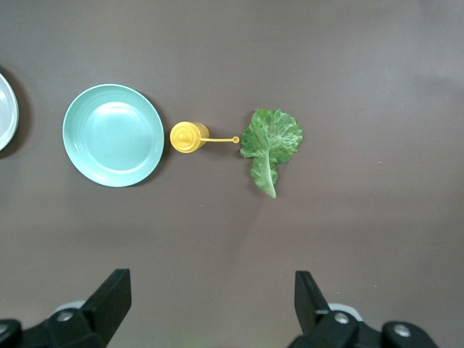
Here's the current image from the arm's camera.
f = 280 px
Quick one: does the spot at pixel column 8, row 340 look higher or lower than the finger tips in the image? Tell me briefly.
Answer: In the image, the spot at pixel column 8, row 340 appears lower than the finger tips.
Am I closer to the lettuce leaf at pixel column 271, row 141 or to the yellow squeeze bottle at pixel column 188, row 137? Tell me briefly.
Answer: That's the yellow squeeze bottle.
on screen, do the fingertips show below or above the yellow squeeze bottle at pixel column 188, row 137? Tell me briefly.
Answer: The fingertips appear below the yellow squeeze bottle at pixel column 188, row 137 in the image.
